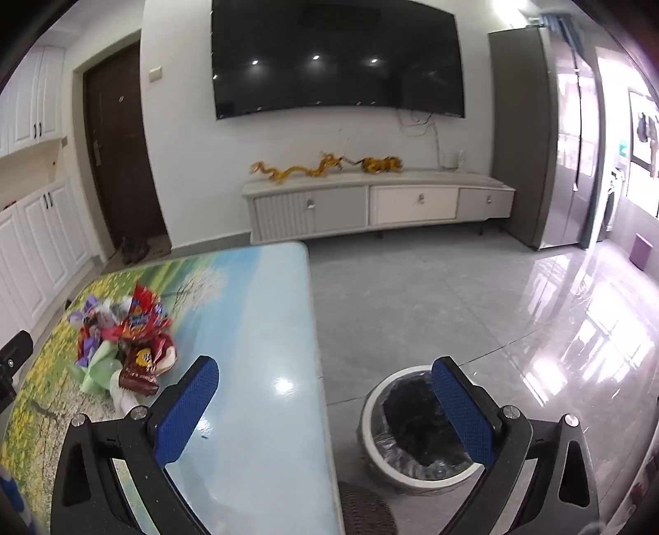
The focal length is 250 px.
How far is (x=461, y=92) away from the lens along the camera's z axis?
1184 millimetres

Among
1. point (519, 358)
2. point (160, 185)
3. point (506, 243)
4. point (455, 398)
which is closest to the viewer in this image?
point (455, 398)

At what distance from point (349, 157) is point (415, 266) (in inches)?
30.90

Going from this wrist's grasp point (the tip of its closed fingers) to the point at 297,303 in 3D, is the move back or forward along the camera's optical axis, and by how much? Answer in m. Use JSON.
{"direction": "forward", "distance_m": 0.167}

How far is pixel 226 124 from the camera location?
3.805ft

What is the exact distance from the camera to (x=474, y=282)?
109.8 centimetres

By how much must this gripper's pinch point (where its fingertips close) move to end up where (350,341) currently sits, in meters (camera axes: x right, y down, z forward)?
(0.082, 0.148, 0.707)

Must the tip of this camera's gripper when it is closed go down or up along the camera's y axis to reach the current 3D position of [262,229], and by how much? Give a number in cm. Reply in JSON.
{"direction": "up", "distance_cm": 33.1}

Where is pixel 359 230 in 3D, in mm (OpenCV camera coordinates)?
(193, -317, 1396)

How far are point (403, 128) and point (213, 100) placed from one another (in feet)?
3.923

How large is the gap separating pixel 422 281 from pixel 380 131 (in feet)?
3.248

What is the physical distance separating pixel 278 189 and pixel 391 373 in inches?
38.36

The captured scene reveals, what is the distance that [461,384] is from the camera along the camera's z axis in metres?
0.079

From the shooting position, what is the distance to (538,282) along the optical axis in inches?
41.66

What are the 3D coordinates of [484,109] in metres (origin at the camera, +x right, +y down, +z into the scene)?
(1.273, -1.423, 1.345)

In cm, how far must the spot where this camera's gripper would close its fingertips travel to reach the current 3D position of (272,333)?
14.7

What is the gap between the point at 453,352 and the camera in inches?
29.69

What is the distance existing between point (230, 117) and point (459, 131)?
1.585 metres

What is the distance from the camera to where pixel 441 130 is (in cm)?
141.3

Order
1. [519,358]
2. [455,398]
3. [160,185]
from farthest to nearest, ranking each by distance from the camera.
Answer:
[160,185] > [519,358] > [455,398]

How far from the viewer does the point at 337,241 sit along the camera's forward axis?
154.6cm

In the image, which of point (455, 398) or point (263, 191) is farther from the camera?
point (263, 191)

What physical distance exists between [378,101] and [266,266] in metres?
1.434

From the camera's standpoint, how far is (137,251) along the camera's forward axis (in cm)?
156.7

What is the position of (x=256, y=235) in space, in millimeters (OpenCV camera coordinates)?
(-359, -269, 1269)

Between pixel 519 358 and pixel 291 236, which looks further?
pixel 291 236

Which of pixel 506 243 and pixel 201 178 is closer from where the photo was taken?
pixel 201 178
